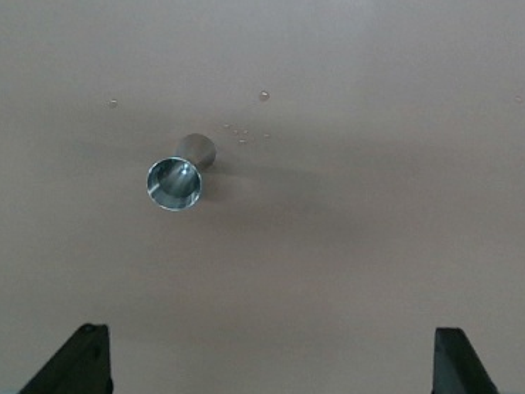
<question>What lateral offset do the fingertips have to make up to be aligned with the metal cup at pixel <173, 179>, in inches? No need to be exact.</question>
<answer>4 to the left</answer>
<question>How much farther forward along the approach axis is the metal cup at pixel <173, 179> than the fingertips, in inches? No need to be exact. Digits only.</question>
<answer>13</answer>
